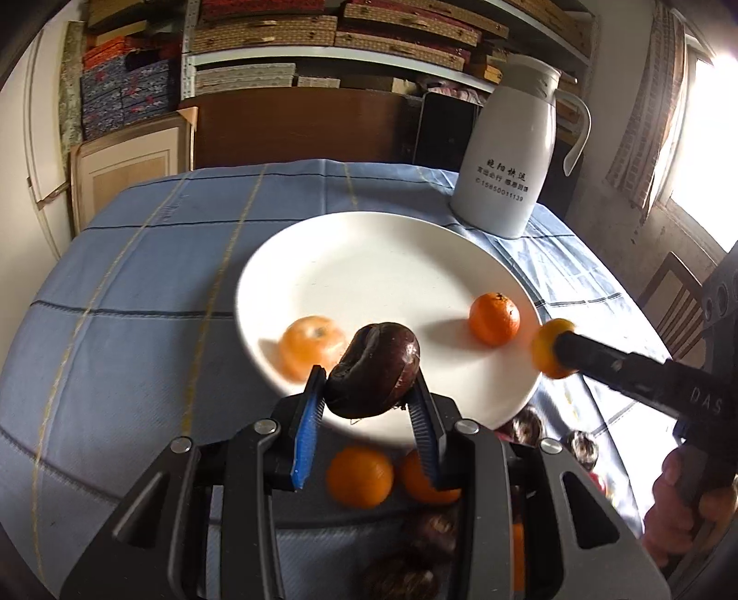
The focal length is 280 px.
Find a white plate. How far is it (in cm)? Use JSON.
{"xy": [357, 269], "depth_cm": 28.1}
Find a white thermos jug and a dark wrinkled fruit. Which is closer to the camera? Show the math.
White thermos jug: pixel (506, 163), depth ≈ 33.4 cm
Dark wrinkled fruit: pixel (377, 367), depth ≈ 10.0 cm
Compare the depths: 10.0 < 33.4
Closer to the camera: dark wrinkled fruit
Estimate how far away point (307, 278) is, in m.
0.258
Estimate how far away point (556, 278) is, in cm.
35.2
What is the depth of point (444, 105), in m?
0.875
